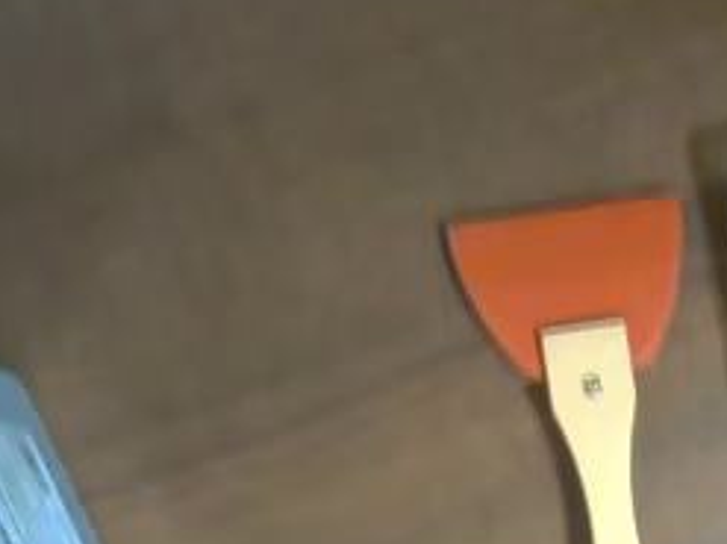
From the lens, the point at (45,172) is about 45 centimetres away.
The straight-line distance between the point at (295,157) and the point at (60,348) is 13 centimetres.
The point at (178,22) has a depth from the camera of 45 centimetres.
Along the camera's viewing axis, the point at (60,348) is 43 centimetres out.
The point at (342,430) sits 40 centimetres from the camera.
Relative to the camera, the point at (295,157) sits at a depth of 43 centimetres.
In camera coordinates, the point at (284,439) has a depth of 41 centimetres.
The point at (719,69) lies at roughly 40 centimetres from the camera.
